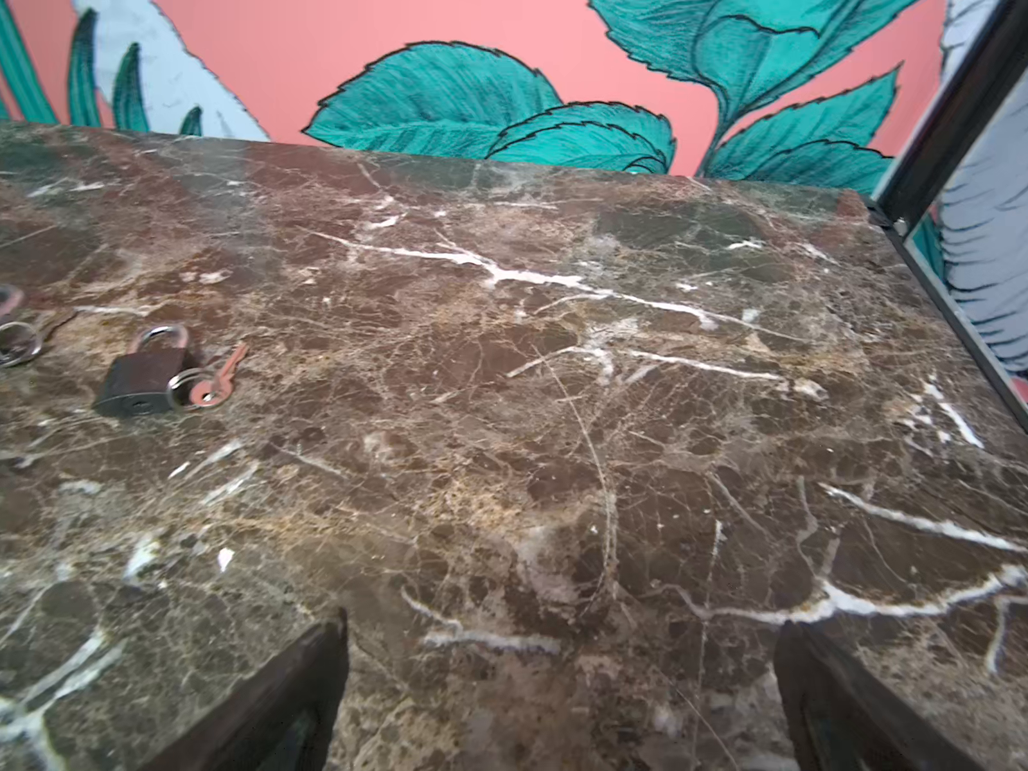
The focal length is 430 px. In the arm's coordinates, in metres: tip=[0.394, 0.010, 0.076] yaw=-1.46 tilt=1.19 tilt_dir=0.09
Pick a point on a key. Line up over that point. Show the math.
Key: at (210, 392)
Where the gripper would land: (544, 702)
Error right in the image ≈ -0.162 m
Error up in the image ≈ 0.119 m
Image right, in the arm's axes = (cos(yaw), sin(yaw)) = (cos(-1.46), sin(-1.46)) = (0.111, -0.994)
Image up, in the arm's axes = (-sin(yaw), cos(yaw)) = (0.994, 0.111)
Move = error right × image right + error up × image up = -0.162 × (0.111, -0.994) + 0.119 × (0.994, 0.111) = (0.100, 0.174) m
Goal = tip + move = (0.394, 0.010) + (0.100, 0.174) = (0.494, 0.184) m
Distance to move = √(0.100² + 0.174²) = 0.201 m
Lined up before moving (within 0.02 m)? 0.201 ≥ 0.02, so no
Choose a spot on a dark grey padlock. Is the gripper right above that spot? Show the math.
Dark grey padlock: at (137, 392)
Where the gripper would land: (544, 702)
Error right in the image ≈ -0.184 m
Error up in the image ≈ 0.109 m
Image right, in the arm's axes = (cos(yaw), sin(yaw)) = (cos(-1.46), sin(-1.46)) = (0.111, -0.994)
Image up, in the arm's axes = (-sin(yaw), cos(yaw)) = (0.994, 0.111)
Move = error right × image right + error up × image up = -0.184 × (0.111, -0.994) + 0.109 × (0.994, 0.111) = (0.088, 0.195) m
Goal = tip + move = (0.394, 0.010) + (0.088, 0.195) = (0.482, 0.205) m
Distance to move = √(0.088² + 0.195²) = 0.214 m
Lined up (within 0.02 m)? 0.214 ≥ 0.02, so no
